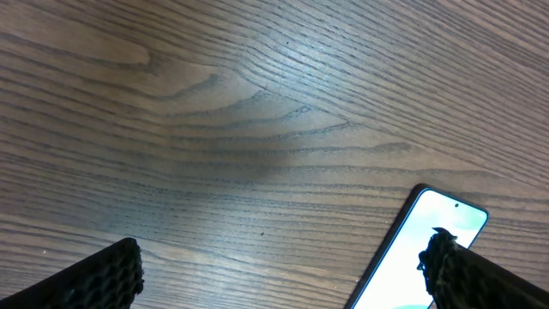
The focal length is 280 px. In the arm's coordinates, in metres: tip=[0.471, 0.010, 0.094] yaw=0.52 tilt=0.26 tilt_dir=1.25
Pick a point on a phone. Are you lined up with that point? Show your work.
Phone: at (391, 288)
Going straight down, the gripper lands at: (246, 163)
Offset right in the image ≈ 0.122 m
Offset up in the image ≈ -0.119 m
Image right, in the arm's axes = (cos(yaw), sin(yaw)) = (cos(0.52), sin(0.52)) = (0.868, 0.497)
Image up, in the arm's axes = (-sin(yaw), cos(yaw)) = (-0.497, 0.868)
Move = offset right * image right + offset up * image up = 0.122 * (0.868, 0.497) + (-0.119) * (-0.497, 0.868) = (0.165, -0.043) m
Target = tip + move = (0.471, 0.010) + (0.165, -0.043) = (0.636, -0.033) m
Length of the move = sqrt(0.165^2 + (-0.043)^2) = 0.171 m
Lined up (within 0.02 m)? 0.171 >= 0.02, so no
